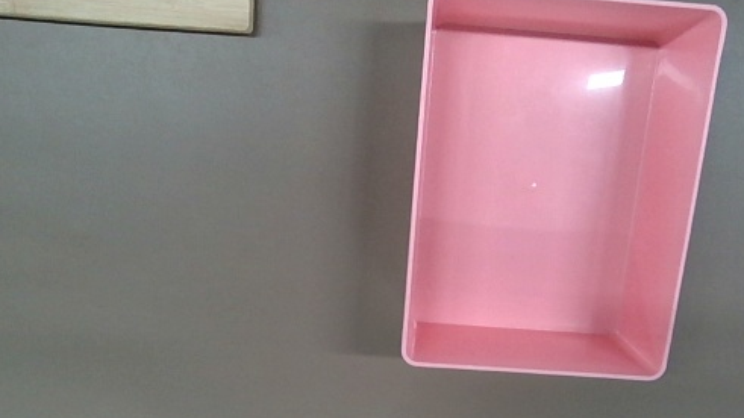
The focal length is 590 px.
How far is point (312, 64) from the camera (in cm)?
55.3
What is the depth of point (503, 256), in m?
0.60
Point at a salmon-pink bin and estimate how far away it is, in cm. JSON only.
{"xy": [567, 102], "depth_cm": 56.4}
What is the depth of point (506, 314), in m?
0.61
